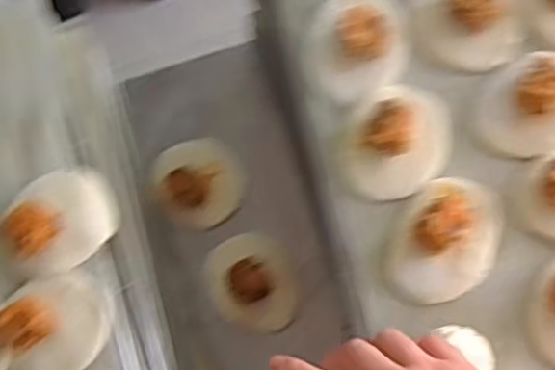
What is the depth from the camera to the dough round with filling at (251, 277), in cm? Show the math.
Edges: (254, 232), (254, 331)
Actual span parallel to the image plane ≈ 9.8 cm
Span in pixels = 331 − 232 = 99 px
Focal length ≈ 690 px
Distance = focal length × actual span ÷ span in pixels = 690 × 9.8 ÷ 99 = 68.3 cm
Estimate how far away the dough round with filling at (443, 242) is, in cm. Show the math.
Edges: (443, 177), (443, 304)
Actual span parallel to the image plane ≈ 10.0 cm
Span in pixels = 304 − 177 = 127 px
Distance = focal length × actual span ÷ span in pixels = 690 × 10.0 ÷ 127 = 54.3 cm
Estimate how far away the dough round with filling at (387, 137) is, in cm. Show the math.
Edges: (394, 86), (394, 202)
Actual span parallel to the image plane ≈ 9.7 cm
Span in pixels = 202 − 86 = 116 px
Distance = focal length × actual span ÷ span in pixels = 690 × 9.7 ÷ 116 = 57.7 cm
